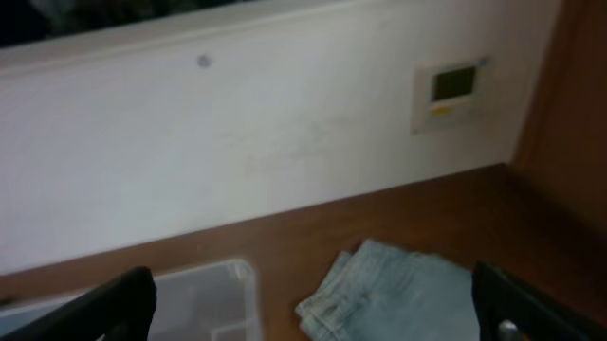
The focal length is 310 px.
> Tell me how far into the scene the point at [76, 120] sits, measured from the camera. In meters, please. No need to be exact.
Approximately 0.48 m
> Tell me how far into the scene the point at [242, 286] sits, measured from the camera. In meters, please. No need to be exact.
Approximately 0.42 m
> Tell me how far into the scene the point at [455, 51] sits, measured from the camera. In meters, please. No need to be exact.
Approximately 0.52 m
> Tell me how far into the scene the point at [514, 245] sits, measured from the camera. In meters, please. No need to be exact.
Approximately 0.51 m
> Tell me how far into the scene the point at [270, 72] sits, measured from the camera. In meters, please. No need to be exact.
Approximately 0.49 m
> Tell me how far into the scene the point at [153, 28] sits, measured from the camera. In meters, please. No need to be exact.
Approximately 0.44 m
